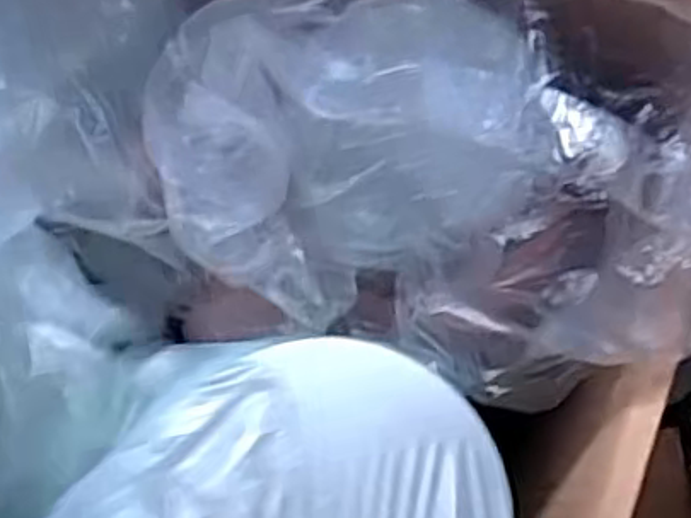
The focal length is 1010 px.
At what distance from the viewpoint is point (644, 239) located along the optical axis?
11.64 inches

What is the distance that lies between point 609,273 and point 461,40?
8.4cm

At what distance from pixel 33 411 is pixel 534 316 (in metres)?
0.178

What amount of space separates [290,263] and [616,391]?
0.406 ft

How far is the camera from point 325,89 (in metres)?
0.324

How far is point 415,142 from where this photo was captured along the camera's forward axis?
33.0cm

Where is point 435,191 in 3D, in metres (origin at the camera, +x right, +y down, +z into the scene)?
(0.030, -0.022, 0.325)

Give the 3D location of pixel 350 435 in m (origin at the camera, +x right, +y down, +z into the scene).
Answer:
(0.002, 0.048, 0.277)

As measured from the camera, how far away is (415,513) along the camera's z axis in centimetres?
27.4

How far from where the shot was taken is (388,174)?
0.335 m

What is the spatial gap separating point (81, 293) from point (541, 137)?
20.2 centimetres

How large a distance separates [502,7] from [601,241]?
0.253 ft

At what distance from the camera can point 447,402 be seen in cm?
28.1

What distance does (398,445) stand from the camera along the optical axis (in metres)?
0.278

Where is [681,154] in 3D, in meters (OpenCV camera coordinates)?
(0.100, -0.031, 0.293)

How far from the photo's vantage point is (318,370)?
0.919 feet

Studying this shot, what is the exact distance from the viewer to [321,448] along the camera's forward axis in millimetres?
275

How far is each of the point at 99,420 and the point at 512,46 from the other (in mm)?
202
